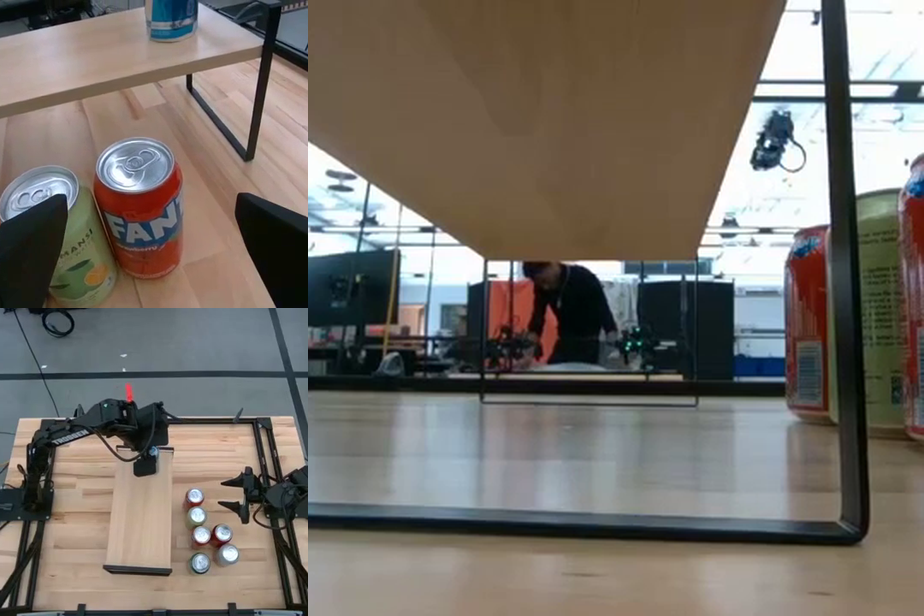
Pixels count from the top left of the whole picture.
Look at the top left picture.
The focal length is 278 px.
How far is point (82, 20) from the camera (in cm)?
38.1
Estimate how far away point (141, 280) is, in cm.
25.2
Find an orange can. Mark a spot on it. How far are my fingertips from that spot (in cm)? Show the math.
Where the fingertips would meet: pixel (156, 202), depth ≈ 10.9 cm
Orange can: pixel (139, 210), depth ≈ 18.0 cm
Ahead = object depth - fingertip depth = 18.0 - 10.9 = 7.1 cm
Right of the fingertips ≈ -0.4 cm
Down from the fingertips ≈ 1.7 cm
Distance = √(ahead² + right² + down²) = √(7.1² + (-0.4)² + 1.7²) = 7.3 cm
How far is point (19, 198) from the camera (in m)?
0.19
